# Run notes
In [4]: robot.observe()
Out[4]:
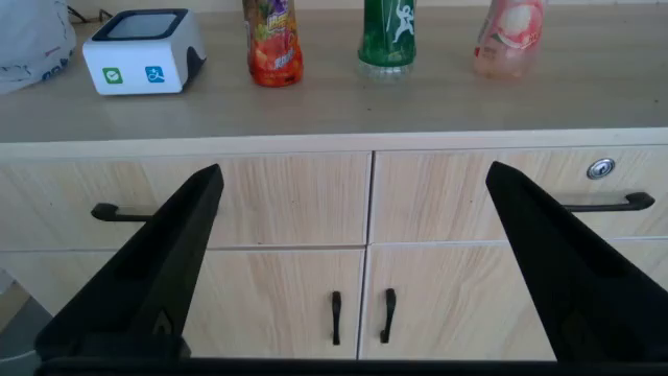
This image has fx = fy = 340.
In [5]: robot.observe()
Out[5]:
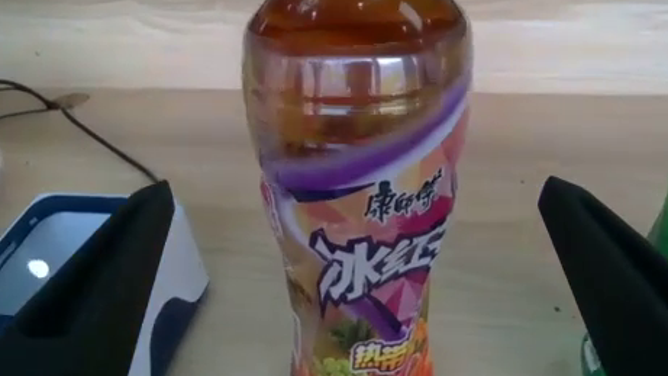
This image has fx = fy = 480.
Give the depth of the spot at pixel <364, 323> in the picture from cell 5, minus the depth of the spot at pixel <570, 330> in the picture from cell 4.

6.9 centimeters

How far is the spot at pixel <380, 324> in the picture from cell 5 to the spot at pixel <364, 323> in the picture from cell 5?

0.5 centimeters

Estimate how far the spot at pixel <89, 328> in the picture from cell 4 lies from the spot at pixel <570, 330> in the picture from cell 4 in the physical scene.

10.4 centimeters

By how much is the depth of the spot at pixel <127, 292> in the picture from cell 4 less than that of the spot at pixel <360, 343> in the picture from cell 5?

8.6 centimeters

